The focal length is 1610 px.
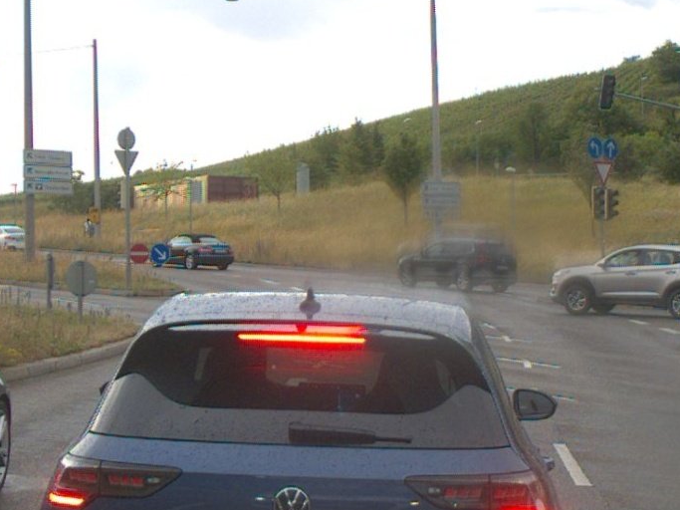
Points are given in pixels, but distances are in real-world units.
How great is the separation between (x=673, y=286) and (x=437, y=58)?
31732mm

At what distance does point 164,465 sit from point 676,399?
16196 mm

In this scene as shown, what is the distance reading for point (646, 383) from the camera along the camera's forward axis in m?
22.3

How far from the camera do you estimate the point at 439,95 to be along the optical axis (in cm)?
6806

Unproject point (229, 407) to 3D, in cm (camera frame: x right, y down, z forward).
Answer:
(-33, 44, 482)

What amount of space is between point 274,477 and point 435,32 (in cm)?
6435

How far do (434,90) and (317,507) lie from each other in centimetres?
6396

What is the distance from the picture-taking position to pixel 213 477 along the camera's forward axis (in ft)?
15.3

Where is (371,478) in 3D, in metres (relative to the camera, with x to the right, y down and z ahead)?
(0.09, 0.61, 4.63)

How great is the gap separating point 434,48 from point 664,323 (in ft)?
114

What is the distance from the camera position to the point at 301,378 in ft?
15.8

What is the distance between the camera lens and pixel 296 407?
486 cm

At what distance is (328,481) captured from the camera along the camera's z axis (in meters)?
4.66

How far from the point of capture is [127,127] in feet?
156

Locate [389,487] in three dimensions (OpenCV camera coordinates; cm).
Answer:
(15, 64, 466)

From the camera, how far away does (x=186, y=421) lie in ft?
15.9

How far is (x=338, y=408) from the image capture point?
4808 millimetres
